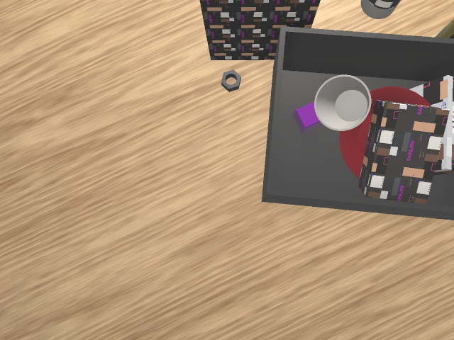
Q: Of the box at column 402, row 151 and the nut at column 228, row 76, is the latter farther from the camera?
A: yes
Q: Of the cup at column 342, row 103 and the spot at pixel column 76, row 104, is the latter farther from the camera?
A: yes
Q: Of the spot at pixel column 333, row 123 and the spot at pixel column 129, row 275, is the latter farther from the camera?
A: yes
